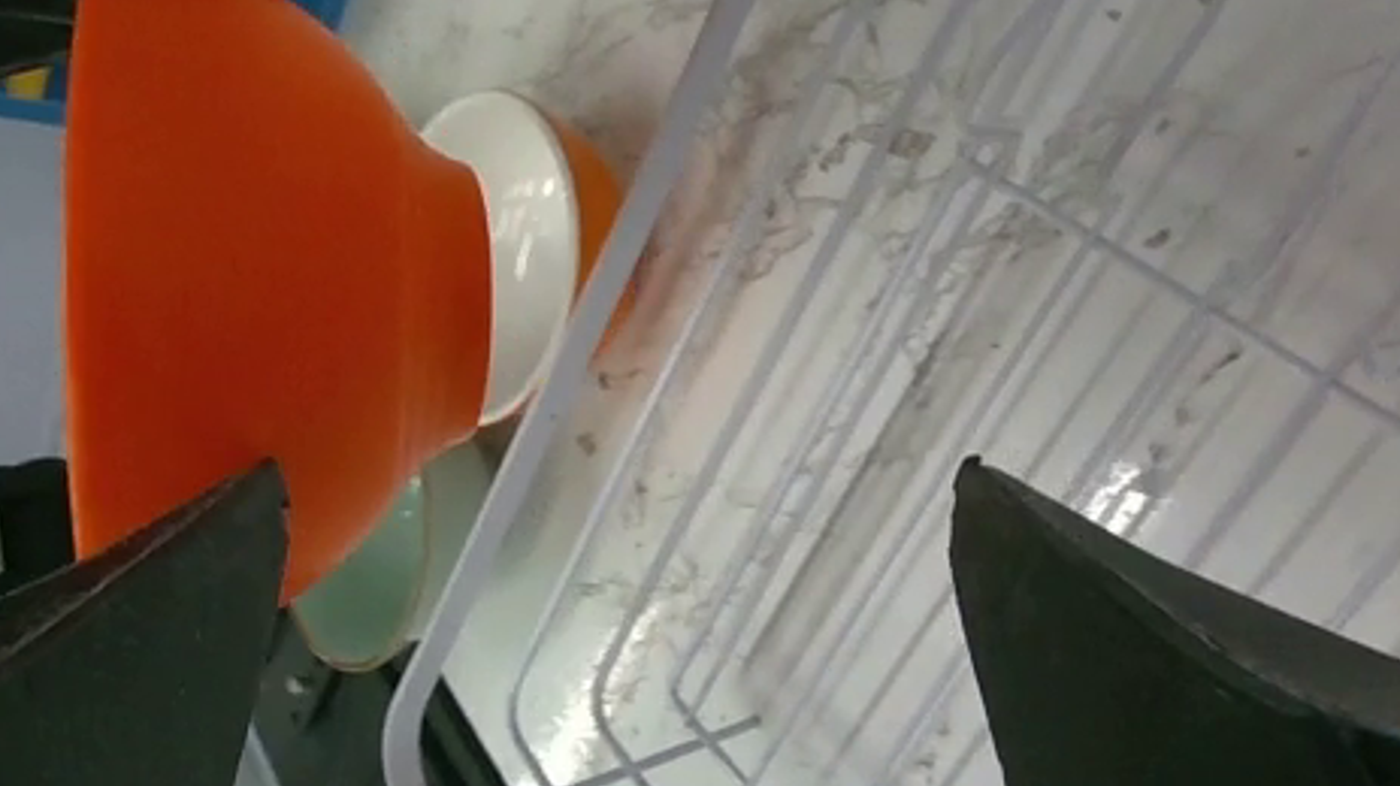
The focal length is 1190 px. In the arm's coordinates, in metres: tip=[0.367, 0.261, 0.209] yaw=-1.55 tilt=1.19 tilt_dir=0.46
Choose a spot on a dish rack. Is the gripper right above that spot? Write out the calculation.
Dish rack: at (1129, 140)
Spot straight below the gripper: (1202, 489)
Offset right in the picture ≈ -0.011 m
Offset up in the picture ≈ 0.087 m
Picture right, in the arm's axes = (cos(yaw), sin(yaw)) = (cos(-1.55), sin(-1.55)) = (0.021, -1.000)
Picture up, in the arm's axes = (-sin(yaw), cos(yaw)) = (1.000, 0.021)
Move = offset right × picture right + offset up × picture up = -0.011 × (0.021, -1.000) + 0.087 × (1.000, 0.021) = (0.087, 0.013) m
New position = tip + move = (0.367, 0.261) + (0.087, 0.013) = (0.454, 0.274) m
Distance to move = √(0.087² + 0.013²) = 0.088 m
Lined up (within 0.02 m)? 0.088 ≥ 0.02, so no
